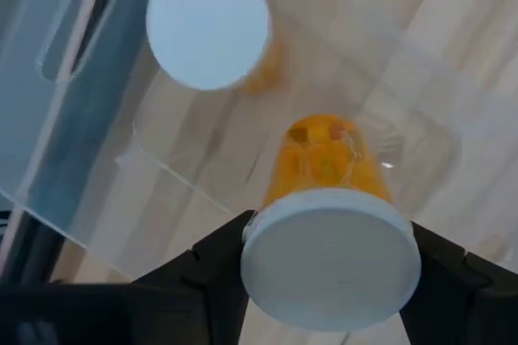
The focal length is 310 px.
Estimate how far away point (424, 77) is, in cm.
16.5
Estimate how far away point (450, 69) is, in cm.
16.3
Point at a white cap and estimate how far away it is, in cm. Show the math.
Position in the image: (332, 257)
Endpoints: (241, 259), (420, 259)
Size in the image = 420 − 241 = 179 px
Real size ≈ 4.3 cm
Depth = focal length × real size / size in the image = 310 × 4.3 / 179 = 7.4 cm
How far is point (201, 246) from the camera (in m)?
0.077
